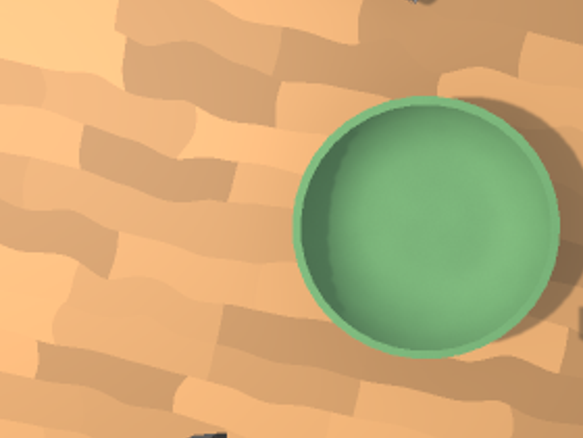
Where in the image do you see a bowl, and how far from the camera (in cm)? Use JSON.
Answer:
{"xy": [425, 228], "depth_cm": 23.3}

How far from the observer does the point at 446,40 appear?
22.2 cm

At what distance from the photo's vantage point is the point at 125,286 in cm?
26.6

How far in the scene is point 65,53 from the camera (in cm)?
25.4

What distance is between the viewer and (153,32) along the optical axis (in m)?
0.24
